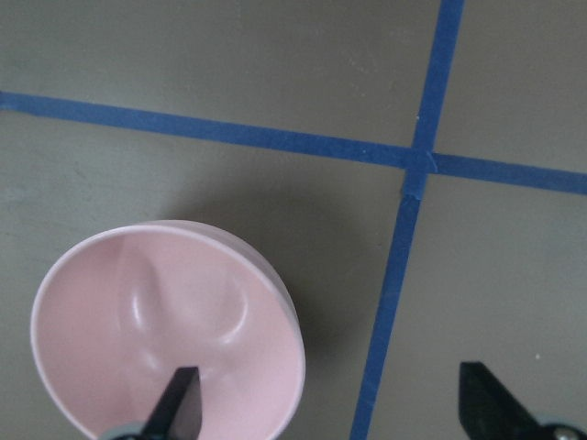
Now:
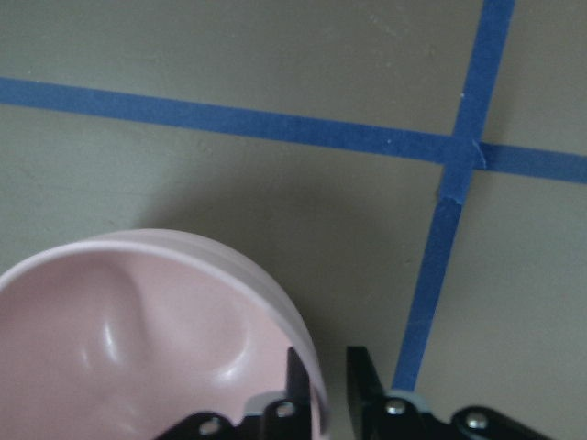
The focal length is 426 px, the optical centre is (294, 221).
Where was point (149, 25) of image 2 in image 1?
[184, 62]
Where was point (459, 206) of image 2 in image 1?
[418, 201]
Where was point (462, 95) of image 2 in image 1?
[418, 118]
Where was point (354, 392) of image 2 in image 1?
on the gripper
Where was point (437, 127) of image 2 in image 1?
[400, 141]
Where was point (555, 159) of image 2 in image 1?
[488, 165]
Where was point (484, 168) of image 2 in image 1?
[436, 172]
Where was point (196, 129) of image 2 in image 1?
[217, 141]
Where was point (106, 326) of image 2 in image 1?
[140, 298]
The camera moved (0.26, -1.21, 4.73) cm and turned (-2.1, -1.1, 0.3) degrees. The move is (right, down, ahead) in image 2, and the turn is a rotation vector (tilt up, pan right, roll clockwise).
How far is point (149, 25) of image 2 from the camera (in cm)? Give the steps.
Same point in image 1: (184, 62)
Lens distortion: small
Without the rotation = (184, 62) rotated by (2.1, 1.1, -0.3) degrees = (190, 45)
Parallax in x = 190 − 149 = 41 px
Pixels from centre = 190 − 294 = -104 px
Depth = (focal length × move right − pixels from centre × move ahead) / parallax = (426 × 0.26 − (-104) × 4.73) / 41 = (110.76 − (-491.92)) / 41 = 602.68 / 41 = 14.7 cm
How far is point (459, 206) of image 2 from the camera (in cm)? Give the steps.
Same point in image 1: (418, 201)
Lens distortion: small
Without the rotation = (418, 201) rotated by (2.1, 1.1, -0.3) degrees = (427, 184)
Parallax in x = 427 − 459 = -32 px
Pixels from centre = 427 − 294 = 133 px
Depth = (focal length × move right − pixels from centre × move ahead) / parallax = (426 × 0.26 − 133 × 4.73) / (-32) = (110.76 − 629.09) / (-32) = -518.33 / (-32) = 16.2 cm
